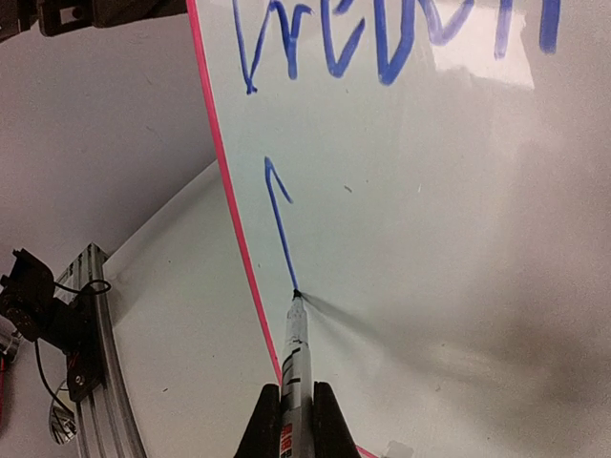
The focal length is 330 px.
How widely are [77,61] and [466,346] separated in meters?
0.578

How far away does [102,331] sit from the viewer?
1.252 feet

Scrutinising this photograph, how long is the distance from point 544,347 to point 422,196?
0.196 ft

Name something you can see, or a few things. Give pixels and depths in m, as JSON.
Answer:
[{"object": "fresh blue stroke", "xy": [279, 224], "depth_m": 0.135}, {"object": "marker", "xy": [294, 358], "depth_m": 0.106}]

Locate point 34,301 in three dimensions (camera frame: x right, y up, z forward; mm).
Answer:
(-312, -85, 298)

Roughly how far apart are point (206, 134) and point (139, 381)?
1.424ft

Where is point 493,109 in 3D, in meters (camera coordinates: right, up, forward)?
(0.044, 0.027, 0.062)

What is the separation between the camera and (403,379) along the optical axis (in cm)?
12.4

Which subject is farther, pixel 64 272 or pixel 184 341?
pixel 64 272

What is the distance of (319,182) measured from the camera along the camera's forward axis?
11.0 centimetres

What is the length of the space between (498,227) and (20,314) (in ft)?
1.458

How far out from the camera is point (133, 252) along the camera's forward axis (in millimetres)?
494

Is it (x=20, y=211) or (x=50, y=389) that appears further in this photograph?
(x=20, y=211)

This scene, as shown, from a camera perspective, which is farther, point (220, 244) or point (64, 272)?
point (64, 272)

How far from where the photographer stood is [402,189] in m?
0.089

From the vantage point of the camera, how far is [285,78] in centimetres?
9.9

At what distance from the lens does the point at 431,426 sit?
12.3 cm

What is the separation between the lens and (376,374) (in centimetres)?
13.4
